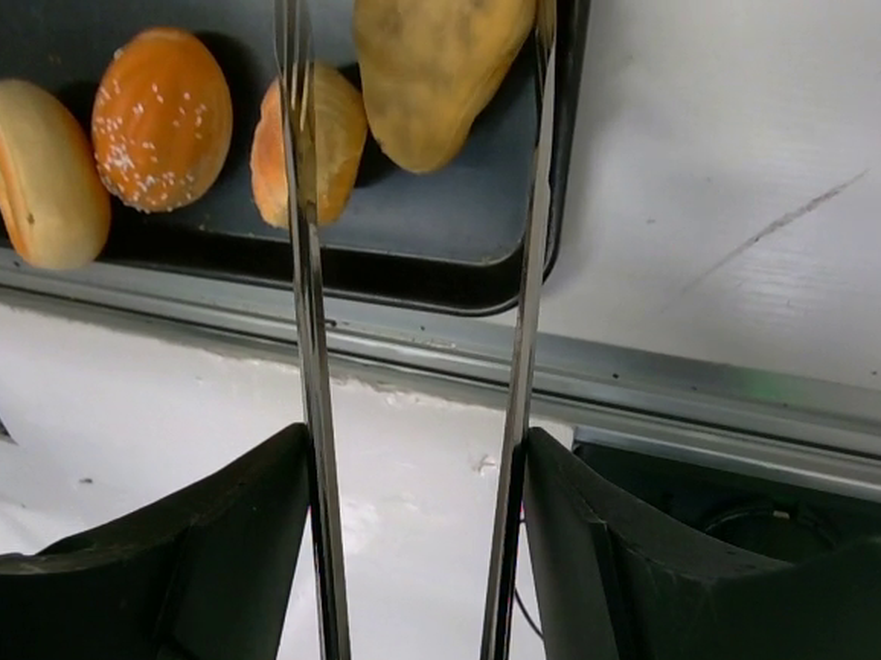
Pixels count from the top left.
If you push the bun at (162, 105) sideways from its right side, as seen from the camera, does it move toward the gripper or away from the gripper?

away from the gripper

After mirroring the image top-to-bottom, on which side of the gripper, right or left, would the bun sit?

left

